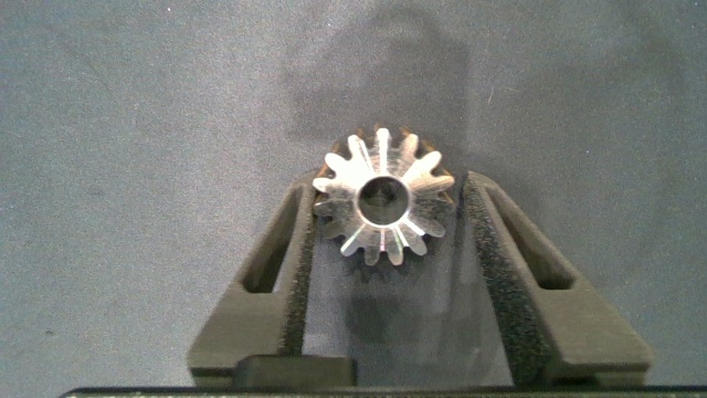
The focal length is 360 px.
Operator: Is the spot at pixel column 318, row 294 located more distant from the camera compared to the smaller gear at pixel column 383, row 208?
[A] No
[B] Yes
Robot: B
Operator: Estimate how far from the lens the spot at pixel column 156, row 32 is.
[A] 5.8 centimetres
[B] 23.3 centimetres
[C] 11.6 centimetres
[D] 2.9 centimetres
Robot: C
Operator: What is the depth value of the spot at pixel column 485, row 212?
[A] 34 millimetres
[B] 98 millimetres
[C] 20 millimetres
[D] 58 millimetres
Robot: B
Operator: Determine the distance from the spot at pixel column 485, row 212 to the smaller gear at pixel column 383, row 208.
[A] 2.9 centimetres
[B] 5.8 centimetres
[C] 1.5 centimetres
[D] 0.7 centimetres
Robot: A
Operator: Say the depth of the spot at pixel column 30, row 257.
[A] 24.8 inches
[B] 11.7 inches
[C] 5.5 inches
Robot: C
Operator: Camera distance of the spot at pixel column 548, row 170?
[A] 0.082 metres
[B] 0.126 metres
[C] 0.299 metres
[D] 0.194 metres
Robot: B
